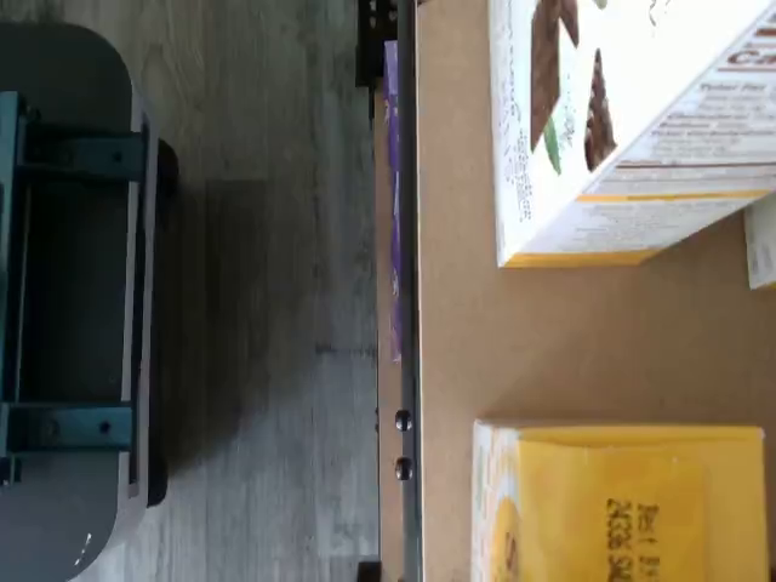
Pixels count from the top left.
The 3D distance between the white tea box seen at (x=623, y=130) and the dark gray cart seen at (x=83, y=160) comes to 60.1 centimetres.
